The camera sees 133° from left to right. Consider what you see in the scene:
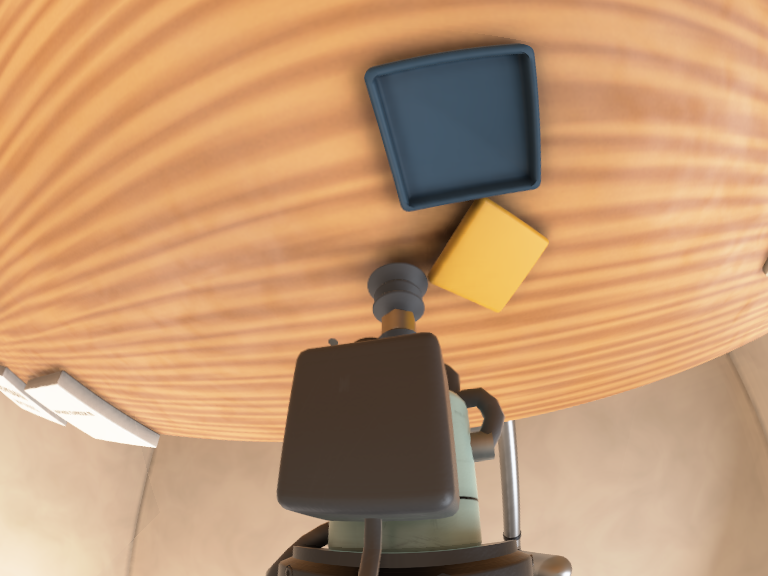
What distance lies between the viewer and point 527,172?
10.8cm

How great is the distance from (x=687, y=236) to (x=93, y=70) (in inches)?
11.29

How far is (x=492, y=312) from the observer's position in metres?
0.167

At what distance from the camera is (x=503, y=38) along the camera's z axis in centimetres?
7.7

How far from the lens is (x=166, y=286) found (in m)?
0.154

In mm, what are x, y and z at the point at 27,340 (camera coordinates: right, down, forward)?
(-402, 59, 214)

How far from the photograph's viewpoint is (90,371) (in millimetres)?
242

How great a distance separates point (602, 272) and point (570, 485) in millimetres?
1853

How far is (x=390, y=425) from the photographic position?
54 mm

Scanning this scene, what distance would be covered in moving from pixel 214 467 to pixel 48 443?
1272 mm

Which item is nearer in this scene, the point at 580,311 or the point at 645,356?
the point at 580,311

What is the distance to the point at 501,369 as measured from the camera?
0.209 metres

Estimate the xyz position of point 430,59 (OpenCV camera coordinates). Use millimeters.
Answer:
(13, -65, 78)

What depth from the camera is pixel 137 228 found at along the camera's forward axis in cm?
12.6

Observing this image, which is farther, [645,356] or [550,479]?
[550,479]

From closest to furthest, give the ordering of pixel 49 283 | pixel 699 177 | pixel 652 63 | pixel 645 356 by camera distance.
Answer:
1. pixel 652 63
2. pixel 699 177
3. pixel 49 283
4. pixel 645 356

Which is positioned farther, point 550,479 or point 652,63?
point 550,479

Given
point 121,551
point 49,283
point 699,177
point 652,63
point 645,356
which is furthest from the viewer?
point 121,551

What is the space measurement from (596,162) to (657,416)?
220.3cm

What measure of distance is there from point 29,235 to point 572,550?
2062 mm

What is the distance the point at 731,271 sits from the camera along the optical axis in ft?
0.467

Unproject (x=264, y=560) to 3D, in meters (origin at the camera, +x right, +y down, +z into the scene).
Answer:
(-0.719, 1.639, 1.431)

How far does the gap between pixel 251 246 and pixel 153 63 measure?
87 mm
